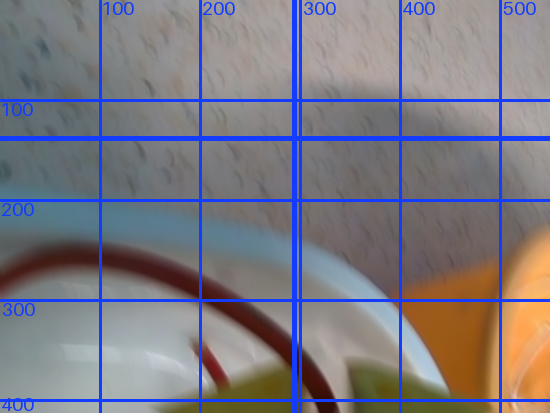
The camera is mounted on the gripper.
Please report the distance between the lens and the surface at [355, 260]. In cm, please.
18.1 centimeters or so.
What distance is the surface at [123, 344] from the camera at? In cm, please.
Somewhere near 12.6 centimeters.
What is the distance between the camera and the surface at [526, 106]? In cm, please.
About 27.0 centimeters from the camera.
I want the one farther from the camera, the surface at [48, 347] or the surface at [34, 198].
The surface at [48, 347] lies farther out.
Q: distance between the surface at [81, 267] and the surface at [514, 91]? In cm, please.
Close to 25.5 centimeters.
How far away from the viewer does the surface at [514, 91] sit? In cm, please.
It's 26.7 centimeters away.
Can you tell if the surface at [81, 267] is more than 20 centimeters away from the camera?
no
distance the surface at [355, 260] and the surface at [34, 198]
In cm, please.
Just about 12.8 centimeters.
